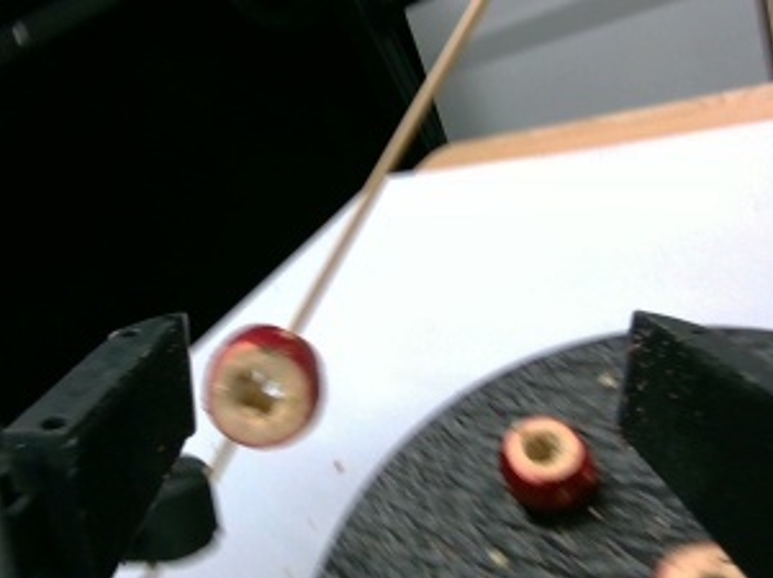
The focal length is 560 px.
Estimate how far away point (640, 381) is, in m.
0.087
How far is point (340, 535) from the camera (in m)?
0.211
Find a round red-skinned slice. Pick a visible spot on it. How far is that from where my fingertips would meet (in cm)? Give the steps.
Where the fingertips would meet: pixel (402, 340), depth ~ 11.2 cm
Round red-skinned slice: pixel (263, 389), depth ~ 13.3 cm
Ahead = object depth - fingertip depth = 13.3 - 11.2 = 2.1 cm
Right of the fingertips ~ -3.1 cm
Down from the fingertips ~ 1.3 cm
Distance = sqrt(ahead**2 + right**2 + down**2) = sqrt(2.1**2 + (-3.1)**2 + 1.3**2) = 4.0 cm
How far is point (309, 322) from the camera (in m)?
0.424
